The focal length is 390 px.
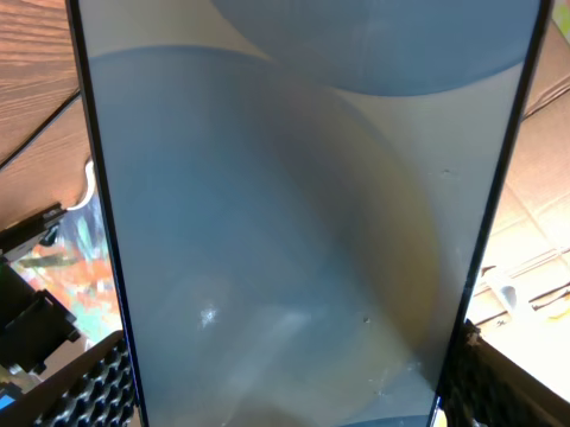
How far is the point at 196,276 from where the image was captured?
77 millimetres

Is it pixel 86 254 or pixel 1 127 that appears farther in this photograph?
pixel 86 254

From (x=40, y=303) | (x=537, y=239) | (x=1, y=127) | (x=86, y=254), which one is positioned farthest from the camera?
(x=86, y=254)

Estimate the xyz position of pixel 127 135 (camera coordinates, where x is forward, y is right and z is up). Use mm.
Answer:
(66, -27, 13)

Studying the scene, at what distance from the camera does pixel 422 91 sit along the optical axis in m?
0.07

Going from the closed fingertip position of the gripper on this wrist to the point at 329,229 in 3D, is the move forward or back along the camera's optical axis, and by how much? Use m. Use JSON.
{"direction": "back", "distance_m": 0.021}

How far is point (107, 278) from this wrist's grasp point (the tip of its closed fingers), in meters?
1.21

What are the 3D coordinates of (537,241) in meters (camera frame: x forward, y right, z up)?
(0.874, 0.565, -0.063)

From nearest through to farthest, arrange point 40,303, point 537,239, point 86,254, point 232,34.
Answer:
point 232,34 < point 40,303 < point 537,239 < point 86,254

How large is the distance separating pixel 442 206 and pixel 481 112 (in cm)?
1.8

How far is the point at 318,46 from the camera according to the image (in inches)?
2.41

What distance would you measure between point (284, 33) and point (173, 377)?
0.07m

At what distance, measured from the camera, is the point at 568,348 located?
0.95 meters

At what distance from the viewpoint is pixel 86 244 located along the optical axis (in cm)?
112.9

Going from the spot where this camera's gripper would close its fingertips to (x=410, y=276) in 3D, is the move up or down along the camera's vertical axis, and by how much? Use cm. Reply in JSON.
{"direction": "up", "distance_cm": 2.1}

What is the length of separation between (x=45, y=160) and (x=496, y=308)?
3.290ft

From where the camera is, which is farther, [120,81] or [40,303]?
[40,303]

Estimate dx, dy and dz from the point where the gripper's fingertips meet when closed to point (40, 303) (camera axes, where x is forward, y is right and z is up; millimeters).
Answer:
(351, -286, -73)

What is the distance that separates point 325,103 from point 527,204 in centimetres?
93.9

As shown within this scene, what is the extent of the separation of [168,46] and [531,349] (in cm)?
117.5

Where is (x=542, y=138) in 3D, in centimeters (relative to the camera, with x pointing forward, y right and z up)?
(78.9, 52.0, 15.3)

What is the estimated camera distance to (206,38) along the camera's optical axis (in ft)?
0.20

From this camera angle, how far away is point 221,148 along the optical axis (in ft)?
0.22

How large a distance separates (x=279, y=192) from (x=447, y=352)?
53 millimetres

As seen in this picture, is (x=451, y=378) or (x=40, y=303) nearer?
(x=451, y=378)

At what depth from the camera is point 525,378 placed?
0.225 ft

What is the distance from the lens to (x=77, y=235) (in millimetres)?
1121
